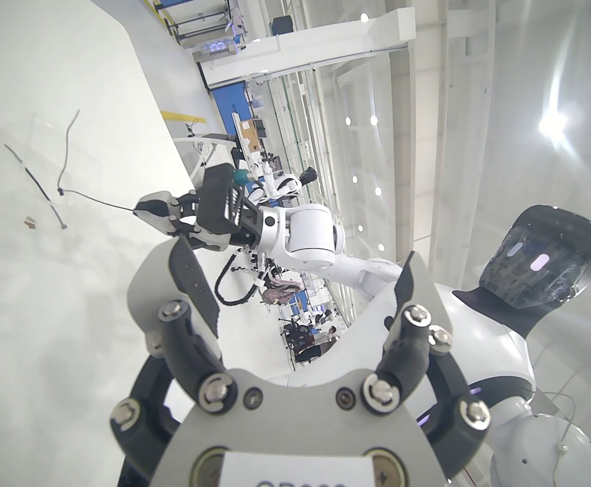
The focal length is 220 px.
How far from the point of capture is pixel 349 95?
475.8cm

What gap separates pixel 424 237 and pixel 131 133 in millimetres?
4825

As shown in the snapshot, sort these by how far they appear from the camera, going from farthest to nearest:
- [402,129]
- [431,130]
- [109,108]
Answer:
[402,129] → [431,130] → [109,108]

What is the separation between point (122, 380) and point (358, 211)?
5975 mm

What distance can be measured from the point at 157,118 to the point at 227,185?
0.587 m

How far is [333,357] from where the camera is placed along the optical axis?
0.488 meters

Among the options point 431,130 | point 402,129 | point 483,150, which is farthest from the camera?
point 402,129

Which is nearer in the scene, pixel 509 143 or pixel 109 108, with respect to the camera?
pixel 109 108

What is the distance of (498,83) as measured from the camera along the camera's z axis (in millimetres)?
2320

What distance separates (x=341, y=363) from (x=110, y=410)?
385 mm

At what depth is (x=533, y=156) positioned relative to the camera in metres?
2.252

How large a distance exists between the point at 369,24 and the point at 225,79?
2.720 meters

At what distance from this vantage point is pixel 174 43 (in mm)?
3325

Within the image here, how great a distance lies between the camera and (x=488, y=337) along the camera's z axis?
1.190 feet

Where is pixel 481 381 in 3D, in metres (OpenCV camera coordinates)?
(0.276, 0.212, 0.317)

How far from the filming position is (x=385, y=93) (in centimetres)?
386.4

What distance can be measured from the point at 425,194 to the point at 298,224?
4.341 m

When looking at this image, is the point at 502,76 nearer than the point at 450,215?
Yes

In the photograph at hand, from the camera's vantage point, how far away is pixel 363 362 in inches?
16.71

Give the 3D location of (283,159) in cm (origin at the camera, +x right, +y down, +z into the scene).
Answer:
(-44.7, -218.3, 569.9)

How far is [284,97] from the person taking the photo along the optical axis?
5132 millimetres

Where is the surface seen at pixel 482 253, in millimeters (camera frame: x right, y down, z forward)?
(2834, 159, 3346)

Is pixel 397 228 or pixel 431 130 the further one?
pixel 397 228
